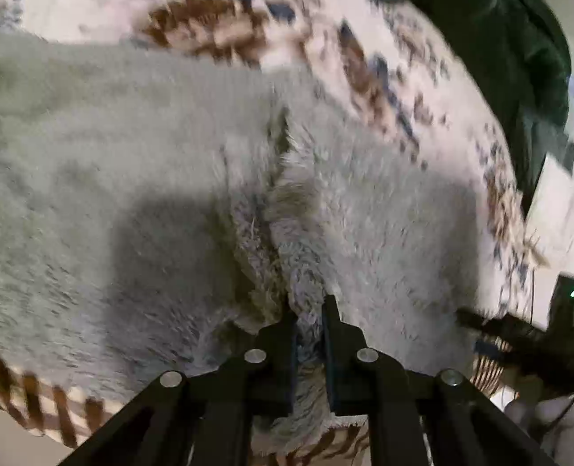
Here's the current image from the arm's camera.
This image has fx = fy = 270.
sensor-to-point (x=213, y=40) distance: 19.8 centimetres.
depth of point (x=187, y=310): 14.4 centimetres.
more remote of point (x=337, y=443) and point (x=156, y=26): Point (x=337, y=443).
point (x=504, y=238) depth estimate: 40.2 centimetres.
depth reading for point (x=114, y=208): 13.3 centimetres.
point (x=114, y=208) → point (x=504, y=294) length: 57.2 centimetres.
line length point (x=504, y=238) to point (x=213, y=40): 56.0 centimetres.
